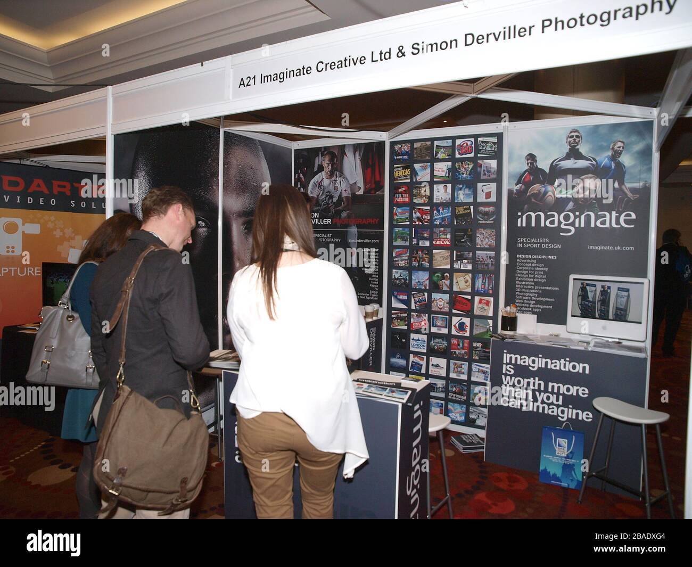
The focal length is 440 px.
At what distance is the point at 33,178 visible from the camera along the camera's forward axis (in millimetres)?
4898

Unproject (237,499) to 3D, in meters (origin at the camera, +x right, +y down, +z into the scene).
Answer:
(-0.61, 1.21, 2.49)

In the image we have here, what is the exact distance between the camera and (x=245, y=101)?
7.18 ft

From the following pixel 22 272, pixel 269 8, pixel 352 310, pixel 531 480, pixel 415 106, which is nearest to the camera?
pixel 352 310

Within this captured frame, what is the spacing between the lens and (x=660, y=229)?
1332 centimetres

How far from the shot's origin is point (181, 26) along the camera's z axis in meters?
4.35

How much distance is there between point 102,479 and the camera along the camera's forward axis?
142cm

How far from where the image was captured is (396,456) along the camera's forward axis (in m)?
2.06

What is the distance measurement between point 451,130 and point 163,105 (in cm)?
248

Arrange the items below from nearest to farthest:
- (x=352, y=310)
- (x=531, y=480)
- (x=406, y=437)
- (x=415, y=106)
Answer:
(x=352, y=310), (x=406, y=437), (x=531, y=480), (x=415, y=106)

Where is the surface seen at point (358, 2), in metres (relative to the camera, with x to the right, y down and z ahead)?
(0.10, -2.28, 3.61)

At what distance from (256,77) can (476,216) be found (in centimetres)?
242

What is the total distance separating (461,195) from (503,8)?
98.0 inches

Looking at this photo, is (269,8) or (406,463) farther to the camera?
(269,8)

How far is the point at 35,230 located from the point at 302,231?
4772 mm

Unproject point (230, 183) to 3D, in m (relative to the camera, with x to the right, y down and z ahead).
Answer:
(-1.04, -0.90, 4.02)

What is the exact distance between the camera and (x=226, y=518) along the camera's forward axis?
2.50m

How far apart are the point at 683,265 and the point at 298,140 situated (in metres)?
5.66

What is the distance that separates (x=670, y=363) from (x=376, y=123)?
5719 millimetres

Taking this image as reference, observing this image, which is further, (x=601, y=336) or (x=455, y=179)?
(x=455, y=179)

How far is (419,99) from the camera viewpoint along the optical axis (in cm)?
568

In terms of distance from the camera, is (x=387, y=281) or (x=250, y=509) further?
(x=387, y=281)

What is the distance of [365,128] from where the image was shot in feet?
23.7
